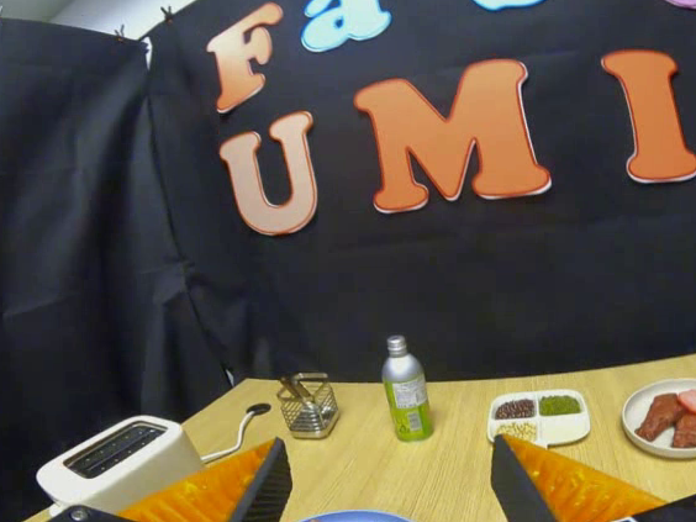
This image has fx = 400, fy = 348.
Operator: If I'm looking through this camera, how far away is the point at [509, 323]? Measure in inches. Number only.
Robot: 32.1
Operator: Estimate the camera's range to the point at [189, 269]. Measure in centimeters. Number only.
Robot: 124.2
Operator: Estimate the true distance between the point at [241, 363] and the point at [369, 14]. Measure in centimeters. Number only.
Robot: 121.3
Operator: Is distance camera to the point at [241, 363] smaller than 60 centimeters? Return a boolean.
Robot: false
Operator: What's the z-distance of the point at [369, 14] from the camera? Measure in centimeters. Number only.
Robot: 79.9
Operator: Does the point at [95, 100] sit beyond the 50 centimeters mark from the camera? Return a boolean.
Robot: true
